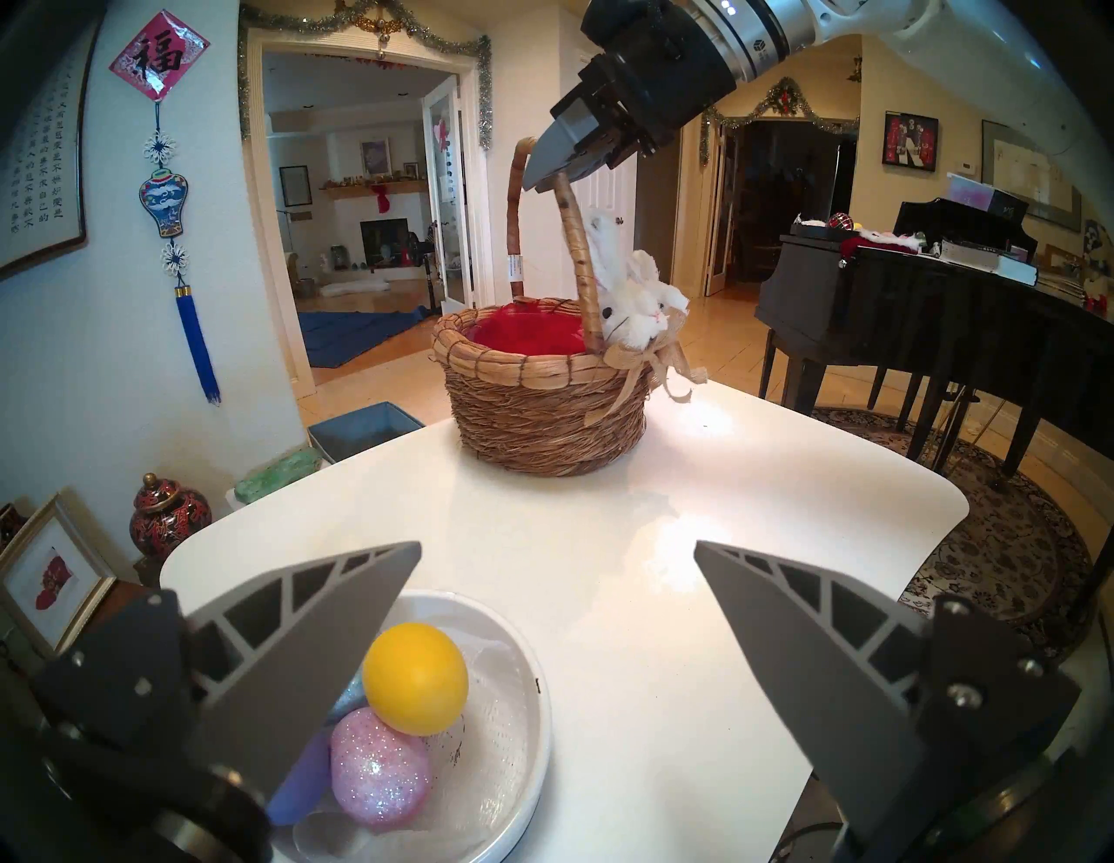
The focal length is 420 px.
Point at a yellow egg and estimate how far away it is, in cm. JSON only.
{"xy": [415, 675], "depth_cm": 15.0}
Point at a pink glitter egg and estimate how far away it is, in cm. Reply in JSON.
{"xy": [380, 765], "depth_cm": 13.9}
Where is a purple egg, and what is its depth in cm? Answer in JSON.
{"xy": [303, 786], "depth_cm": 12.0}
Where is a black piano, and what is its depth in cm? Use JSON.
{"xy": [922, 316], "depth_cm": 92.6}
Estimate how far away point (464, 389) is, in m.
0.36
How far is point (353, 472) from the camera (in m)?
0.41
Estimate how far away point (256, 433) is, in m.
1.27
